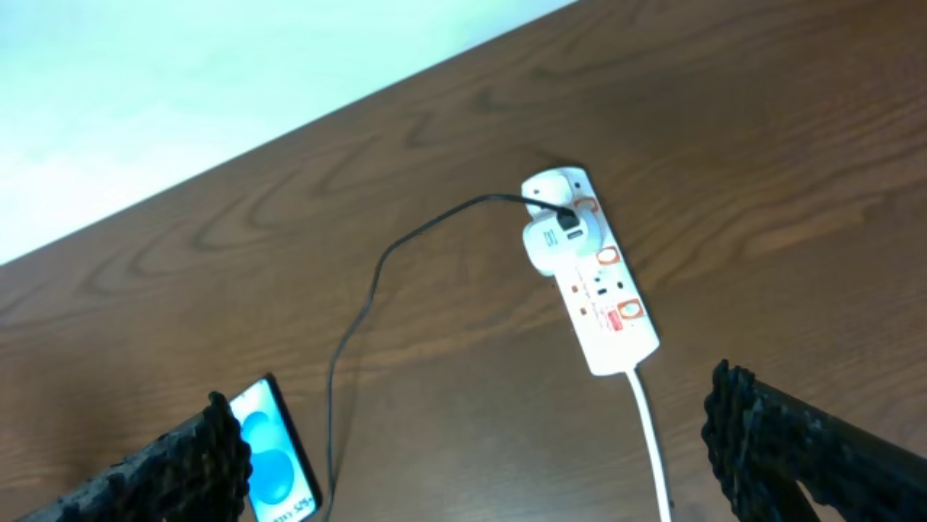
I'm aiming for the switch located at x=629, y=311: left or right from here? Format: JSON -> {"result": "right"}
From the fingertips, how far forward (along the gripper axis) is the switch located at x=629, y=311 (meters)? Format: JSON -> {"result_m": 0.300}
